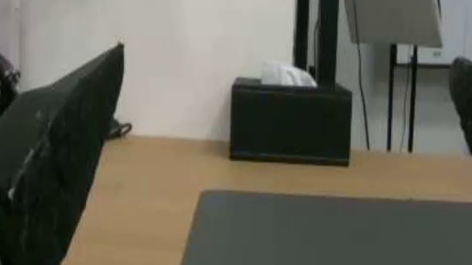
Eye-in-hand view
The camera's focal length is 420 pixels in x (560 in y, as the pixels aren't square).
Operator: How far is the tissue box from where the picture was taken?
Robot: The depth is 70.0 cm.
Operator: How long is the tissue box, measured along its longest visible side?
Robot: It's about 19.7 cm long.
